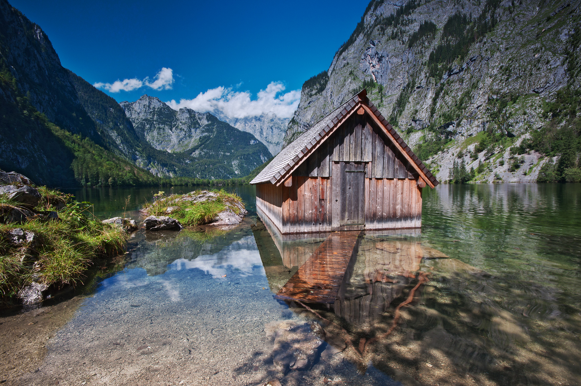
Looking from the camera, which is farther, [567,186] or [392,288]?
[567,186]

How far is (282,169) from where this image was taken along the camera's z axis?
941cm

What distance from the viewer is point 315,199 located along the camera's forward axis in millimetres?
10414

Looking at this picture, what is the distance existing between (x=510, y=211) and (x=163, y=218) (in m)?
24.7

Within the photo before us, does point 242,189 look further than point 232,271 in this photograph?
Yes

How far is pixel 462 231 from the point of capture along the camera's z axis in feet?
41.0

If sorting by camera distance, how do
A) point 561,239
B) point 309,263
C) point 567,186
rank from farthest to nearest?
point 567,186 > point 561,239 > point 309,263

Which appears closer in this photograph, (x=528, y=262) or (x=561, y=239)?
(x=528, y=262)

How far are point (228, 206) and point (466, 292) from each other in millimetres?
15252

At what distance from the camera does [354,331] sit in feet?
12.7

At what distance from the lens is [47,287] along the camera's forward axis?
5324 mm

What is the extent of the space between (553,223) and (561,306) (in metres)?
12.7

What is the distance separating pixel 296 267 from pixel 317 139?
16.2ft

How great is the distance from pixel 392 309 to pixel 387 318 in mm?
382

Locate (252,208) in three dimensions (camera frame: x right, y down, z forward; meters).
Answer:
(-4.08, 1.65, 25.83)

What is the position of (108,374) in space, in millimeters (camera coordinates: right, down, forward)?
(-2303, 2294, 3074)

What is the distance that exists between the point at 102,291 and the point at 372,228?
981cm

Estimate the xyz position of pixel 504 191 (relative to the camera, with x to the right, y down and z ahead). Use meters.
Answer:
(35.51, -0.33, 40.34)

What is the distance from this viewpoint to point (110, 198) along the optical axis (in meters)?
35.9

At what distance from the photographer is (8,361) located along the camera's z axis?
3.30 meters

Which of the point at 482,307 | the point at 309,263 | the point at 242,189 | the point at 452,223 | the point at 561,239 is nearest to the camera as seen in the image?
the point at 482,307

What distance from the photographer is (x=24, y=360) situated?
11.0ft

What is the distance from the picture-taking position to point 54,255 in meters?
5.94
